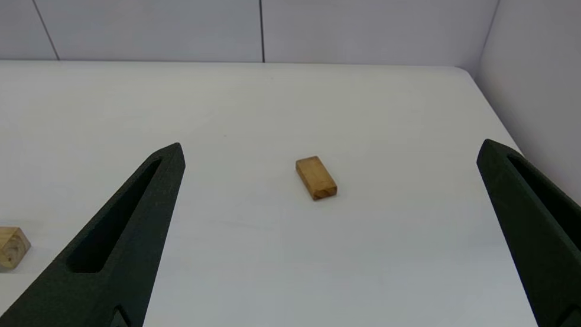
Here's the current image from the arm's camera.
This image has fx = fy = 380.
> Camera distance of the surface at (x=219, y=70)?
71.1 cm
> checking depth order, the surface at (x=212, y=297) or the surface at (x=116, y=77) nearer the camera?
the surface at (x=212, y=297)
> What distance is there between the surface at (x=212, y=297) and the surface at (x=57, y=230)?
19.7 cm
